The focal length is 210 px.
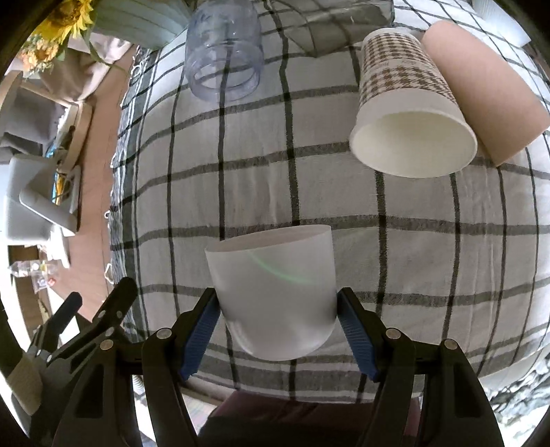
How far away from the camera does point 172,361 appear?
58 millimetres

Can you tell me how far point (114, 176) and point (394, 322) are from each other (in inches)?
13.51

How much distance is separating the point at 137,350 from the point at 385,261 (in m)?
0.147

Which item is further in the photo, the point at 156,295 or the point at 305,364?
the point at 156,295

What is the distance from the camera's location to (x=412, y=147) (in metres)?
0.098

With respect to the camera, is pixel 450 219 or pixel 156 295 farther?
pixel 156 295

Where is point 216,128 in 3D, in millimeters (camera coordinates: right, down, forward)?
(-51, -84, 170)

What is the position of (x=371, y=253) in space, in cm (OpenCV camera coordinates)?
(6.4, 1.9, 13.0)

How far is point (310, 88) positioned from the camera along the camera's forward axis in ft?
0.476

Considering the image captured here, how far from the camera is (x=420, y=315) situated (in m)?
0.115

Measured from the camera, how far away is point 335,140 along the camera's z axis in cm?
13.9

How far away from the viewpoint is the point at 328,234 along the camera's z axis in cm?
9.5

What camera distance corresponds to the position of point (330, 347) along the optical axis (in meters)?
0.135

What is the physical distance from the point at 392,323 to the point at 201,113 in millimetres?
239

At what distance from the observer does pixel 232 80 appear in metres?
0.167

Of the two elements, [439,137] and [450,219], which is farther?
[450,219]

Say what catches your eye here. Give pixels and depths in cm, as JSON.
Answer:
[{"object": "plaid cloth", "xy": [413, 247], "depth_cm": 12.0}, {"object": "frosted white plastic cup", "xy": [273, 292], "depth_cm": 8.2}]

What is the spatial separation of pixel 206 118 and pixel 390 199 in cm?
16.9
